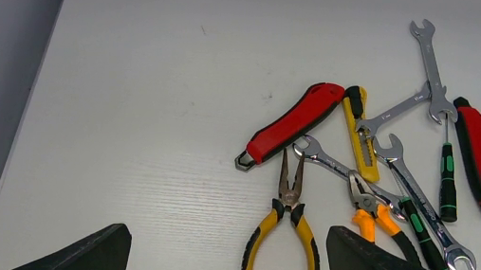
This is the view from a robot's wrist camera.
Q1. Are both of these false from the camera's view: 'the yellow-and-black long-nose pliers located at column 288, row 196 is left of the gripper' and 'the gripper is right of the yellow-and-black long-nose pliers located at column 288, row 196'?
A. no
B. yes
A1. B. yes

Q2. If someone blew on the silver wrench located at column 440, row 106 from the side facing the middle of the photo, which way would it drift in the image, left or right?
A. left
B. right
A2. B. right

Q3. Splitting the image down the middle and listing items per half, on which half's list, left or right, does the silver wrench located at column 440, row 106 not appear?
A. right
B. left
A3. B. left

